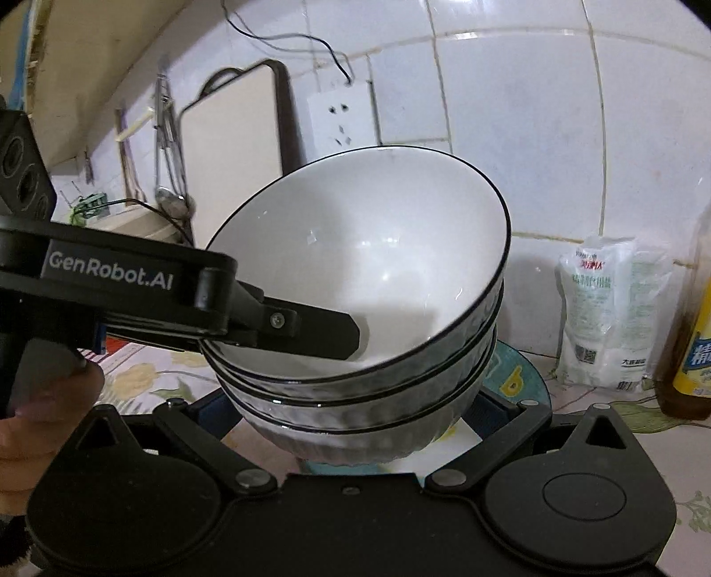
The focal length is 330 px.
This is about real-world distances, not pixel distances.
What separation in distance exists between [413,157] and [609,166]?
22.3 cm

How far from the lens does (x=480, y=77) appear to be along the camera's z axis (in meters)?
0.233

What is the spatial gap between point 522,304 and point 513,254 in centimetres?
5.7

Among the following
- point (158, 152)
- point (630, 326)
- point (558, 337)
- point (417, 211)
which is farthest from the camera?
point (158, 152)

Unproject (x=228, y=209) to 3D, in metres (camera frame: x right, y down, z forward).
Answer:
(-0.188, -0.154, 0.472)

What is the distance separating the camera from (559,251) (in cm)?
27.3

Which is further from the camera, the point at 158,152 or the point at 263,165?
the point at 158,152

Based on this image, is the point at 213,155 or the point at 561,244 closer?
the point at 561,244

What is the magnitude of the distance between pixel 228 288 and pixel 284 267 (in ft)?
0.228

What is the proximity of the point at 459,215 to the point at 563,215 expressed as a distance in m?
0.213

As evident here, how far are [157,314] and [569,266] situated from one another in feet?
0.972

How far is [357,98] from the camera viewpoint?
0.308 meters

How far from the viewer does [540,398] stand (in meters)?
0.220

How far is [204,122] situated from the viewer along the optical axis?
43.8cm

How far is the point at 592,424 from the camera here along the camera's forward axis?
0.067 meters

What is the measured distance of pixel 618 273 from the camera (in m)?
0.219

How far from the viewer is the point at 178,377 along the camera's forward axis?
39.2cm

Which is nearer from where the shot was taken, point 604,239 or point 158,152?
point 604,239

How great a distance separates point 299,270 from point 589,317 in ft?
0.827

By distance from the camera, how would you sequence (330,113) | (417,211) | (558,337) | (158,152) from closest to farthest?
(417,211)
(558,337)
(330,113)
(158,152)

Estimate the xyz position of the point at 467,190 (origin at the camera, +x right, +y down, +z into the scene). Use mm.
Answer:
(44, -44, 113)

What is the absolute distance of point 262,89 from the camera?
34.9 cm

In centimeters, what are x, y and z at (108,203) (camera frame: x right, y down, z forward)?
(-86.1, -37.6, 90.9)
